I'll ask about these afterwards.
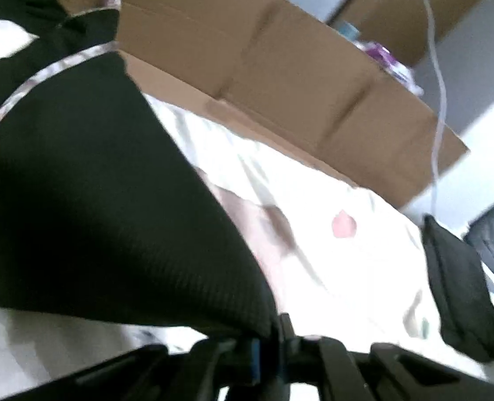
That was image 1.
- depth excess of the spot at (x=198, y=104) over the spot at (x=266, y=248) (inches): 7.4
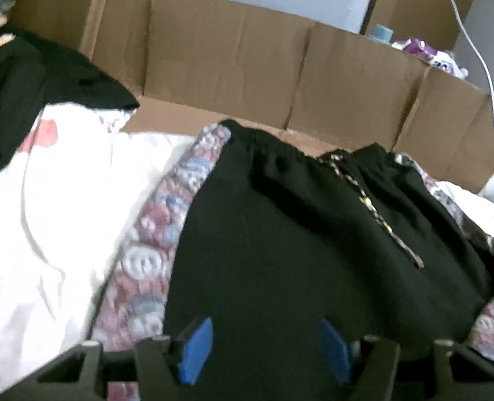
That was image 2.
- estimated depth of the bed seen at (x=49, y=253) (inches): 10.8
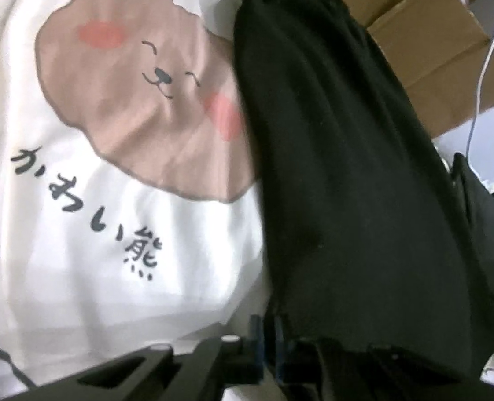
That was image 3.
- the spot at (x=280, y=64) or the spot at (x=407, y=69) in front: spot at (x=280, y=64)
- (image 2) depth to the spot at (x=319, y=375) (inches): 9.0
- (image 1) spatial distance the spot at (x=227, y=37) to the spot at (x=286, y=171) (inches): 11.1
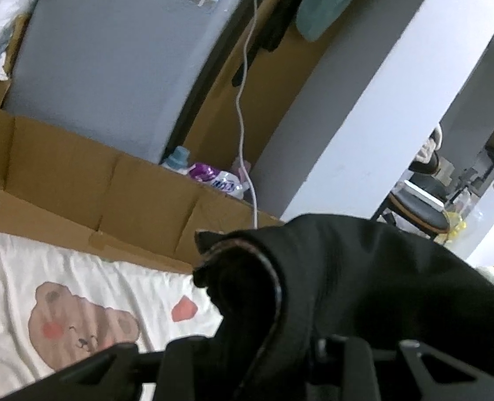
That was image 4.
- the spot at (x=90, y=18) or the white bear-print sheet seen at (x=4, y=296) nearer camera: white bear-print sheet seen at (x=4, y=296)
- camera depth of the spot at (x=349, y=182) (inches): 30.6
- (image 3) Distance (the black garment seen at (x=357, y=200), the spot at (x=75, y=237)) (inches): 9.0
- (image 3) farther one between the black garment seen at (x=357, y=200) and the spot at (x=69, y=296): black garment seen at (x=357, y=200)
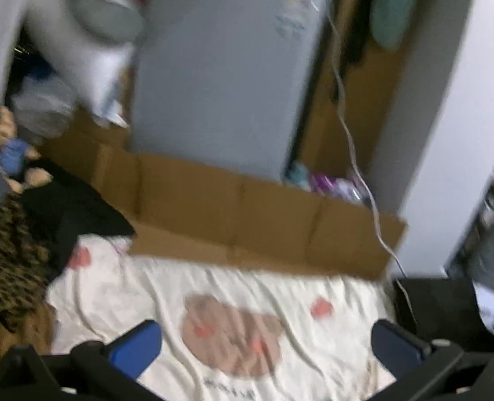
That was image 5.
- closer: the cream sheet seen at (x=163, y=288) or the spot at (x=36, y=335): spot at (x=36, y=335)
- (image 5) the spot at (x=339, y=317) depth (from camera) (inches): 27.8
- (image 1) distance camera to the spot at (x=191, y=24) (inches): 21.3
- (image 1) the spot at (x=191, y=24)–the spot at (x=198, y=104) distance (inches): 6.5
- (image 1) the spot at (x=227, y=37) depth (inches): 21.8
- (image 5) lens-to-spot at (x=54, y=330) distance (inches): 19.1
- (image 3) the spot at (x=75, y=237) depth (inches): 5.9
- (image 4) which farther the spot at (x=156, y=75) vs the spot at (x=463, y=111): spot at (x=463, y=111)
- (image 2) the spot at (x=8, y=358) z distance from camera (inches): 7.1
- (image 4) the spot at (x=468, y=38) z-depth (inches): 24.0
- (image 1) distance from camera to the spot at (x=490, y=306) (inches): 22.4
